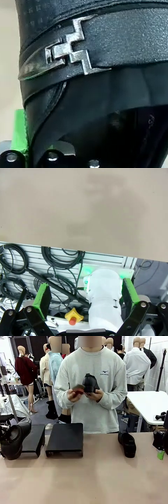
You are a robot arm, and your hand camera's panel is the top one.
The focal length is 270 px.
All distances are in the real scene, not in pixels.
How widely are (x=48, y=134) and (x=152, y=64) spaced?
0.05 meters

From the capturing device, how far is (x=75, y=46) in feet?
0.32

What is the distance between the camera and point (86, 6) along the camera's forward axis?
0.317 ft

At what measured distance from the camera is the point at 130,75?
0.09 meters

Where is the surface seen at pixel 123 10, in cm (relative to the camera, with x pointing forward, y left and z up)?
(9.5, -1.5, 2.6)

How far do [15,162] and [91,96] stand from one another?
0.04 metres

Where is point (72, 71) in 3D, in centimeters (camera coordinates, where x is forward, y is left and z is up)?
(9.6, 0.4, 0.5)

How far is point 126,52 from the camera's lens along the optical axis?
9.4cm

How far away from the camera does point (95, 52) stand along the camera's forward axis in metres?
0.10

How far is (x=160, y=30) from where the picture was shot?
0.10m

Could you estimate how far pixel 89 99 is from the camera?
0.10 meters

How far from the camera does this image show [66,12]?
0.323 ft

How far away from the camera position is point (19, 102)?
371 millimetres

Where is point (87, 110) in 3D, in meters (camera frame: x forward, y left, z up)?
(0.098, -0.002, -0.009)
